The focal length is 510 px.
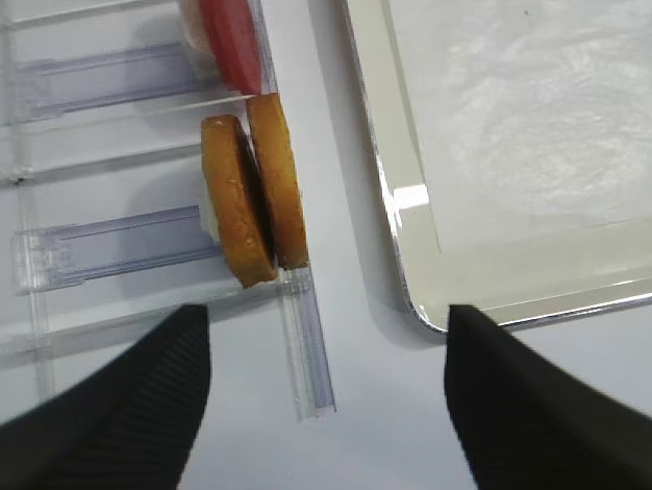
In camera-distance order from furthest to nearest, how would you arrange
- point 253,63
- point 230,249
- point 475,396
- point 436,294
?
point 436,294 > point 253,63 > point 230,249 > point 475,396

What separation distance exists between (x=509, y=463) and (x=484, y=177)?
0.277m

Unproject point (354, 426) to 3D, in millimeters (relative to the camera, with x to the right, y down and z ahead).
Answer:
(18, 113, 325)

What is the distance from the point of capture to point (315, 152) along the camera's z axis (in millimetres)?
341

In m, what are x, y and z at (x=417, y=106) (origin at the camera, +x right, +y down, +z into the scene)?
(0.062, -0.094, 0.343)

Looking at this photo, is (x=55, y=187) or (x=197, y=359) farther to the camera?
(x=55, y=187)

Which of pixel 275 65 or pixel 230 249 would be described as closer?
pixel 230 249

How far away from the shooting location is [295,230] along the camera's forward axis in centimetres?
24.8

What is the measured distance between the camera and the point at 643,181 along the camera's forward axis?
0.343 metres

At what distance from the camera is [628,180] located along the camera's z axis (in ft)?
1.125

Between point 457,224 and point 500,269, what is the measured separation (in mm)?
40

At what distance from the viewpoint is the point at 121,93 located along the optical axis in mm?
341

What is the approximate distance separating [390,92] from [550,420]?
0.983ft

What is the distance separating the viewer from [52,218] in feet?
1.092

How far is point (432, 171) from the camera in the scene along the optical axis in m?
0.339

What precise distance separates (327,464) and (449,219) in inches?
6.78

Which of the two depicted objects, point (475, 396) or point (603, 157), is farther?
point (603, 157)

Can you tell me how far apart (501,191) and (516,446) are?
10.98 inches

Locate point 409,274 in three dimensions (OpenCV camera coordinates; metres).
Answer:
(0.054, 0.019, 0.331)

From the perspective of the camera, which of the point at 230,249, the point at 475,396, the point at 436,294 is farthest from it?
the point at 436,294

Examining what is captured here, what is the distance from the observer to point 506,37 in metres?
0.349

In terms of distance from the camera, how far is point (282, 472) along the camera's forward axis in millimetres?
321

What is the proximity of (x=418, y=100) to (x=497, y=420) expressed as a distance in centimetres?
28.4
